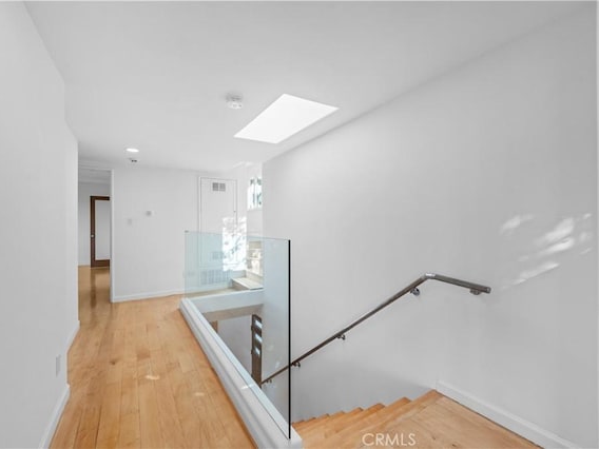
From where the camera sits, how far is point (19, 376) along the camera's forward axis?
1239 millimetres

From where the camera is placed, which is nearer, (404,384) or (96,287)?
(404,384)

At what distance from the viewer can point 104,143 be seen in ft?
11.6

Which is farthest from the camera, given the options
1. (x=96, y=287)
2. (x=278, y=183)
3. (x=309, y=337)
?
(x=96, y=287)

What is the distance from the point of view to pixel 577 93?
57.6 inches

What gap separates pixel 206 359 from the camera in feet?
8.96

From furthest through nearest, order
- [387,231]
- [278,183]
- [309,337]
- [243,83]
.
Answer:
1. [278,183]
2. [309,337]
3. [387,231]
4. [243,83]

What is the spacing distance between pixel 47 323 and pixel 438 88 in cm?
302

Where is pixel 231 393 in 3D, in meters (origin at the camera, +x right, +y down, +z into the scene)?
(-0.52, 1.28, 2.11)

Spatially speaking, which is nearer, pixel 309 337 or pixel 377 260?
pixel 377 260

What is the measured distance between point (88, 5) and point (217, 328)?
273cm

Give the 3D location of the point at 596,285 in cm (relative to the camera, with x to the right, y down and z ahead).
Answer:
(144, 30, 141)

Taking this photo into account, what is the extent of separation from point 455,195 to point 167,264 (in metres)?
4.96

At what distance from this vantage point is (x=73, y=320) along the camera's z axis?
3246 millimetres

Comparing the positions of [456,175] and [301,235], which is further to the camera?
[301,235]

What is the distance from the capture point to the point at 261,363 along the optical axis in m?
2.10

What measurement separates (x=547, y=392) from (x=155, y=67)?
9.94 ft

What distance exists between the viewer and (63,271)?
2.00 m

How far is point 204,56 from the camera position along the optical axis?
1.76 meters

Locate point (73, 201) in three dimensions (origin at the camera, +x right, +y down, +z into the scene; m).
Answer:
(-2.66, -0.27, 3.24)

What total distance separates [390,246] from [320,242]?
3.56ft

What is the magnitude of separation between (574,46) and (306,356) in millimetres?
3407

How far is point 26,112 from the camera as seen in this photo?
53.3 inches
